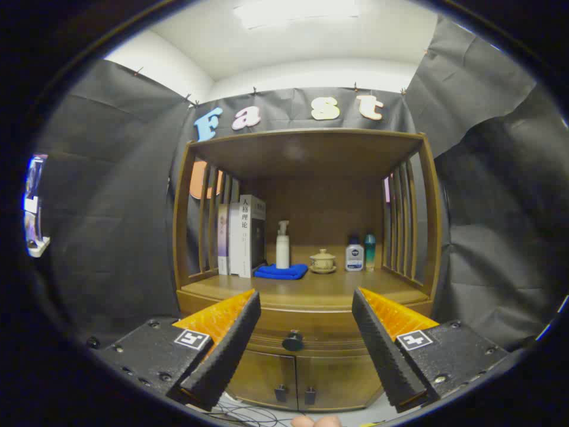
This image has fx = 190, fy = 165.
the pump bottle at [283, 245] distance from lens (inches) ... 24.8
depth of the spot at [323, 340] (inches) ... 11.0
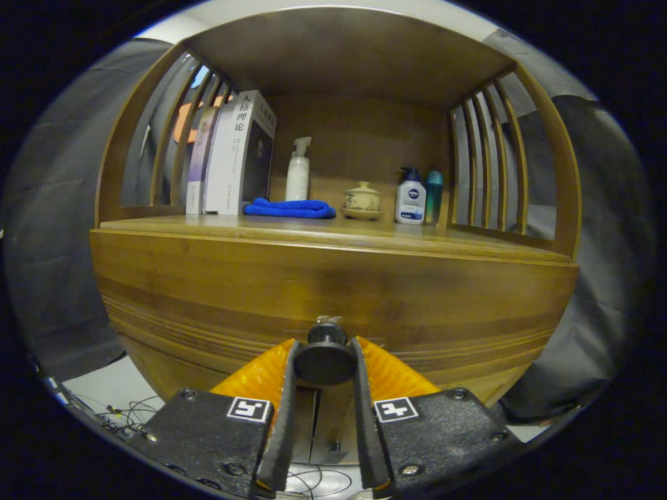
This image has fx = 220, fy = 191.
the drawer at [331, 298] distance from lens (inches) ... 5.8
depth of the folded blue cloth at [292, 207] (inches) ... 13.4
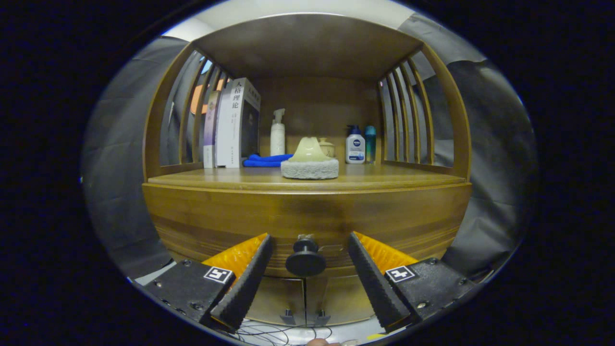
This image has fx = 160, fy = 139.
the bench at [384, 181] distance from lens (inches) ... 6.2
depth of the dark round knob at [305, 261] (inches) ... 4.3
